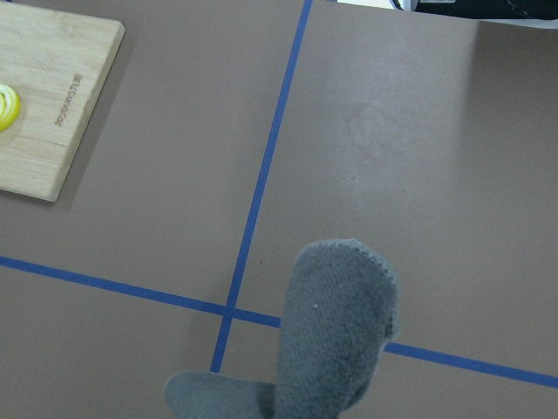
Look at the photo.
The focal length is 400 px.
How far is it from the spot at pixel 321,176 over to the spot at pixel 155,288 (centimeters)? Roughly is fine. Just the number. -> 22
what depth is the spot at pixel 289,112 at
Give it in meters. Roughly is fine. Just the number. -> 0.48
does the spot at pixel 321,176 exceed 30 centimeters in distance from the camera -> Yes
